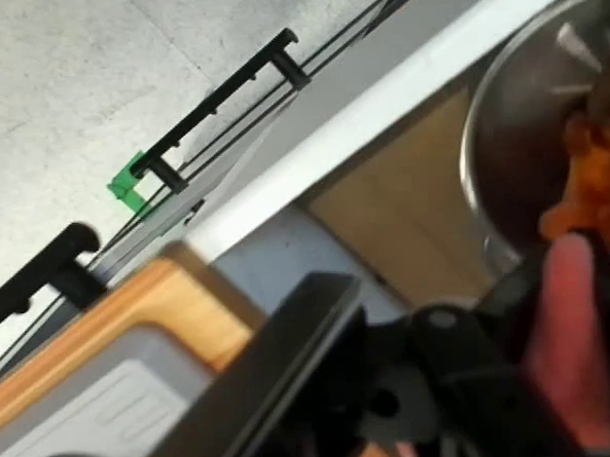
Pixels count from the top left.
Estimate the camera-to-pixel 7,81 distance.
approx. 90.3 centimeters

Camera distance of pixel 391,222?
approx. 32.1 centimeters

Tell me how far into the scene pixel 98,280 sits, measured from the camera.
approx. 34.8 centimeters

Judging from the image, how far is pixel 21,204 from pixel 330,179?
approx. 75.0 centimeters

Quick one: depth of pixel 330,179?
approx. 31.6 centimeters

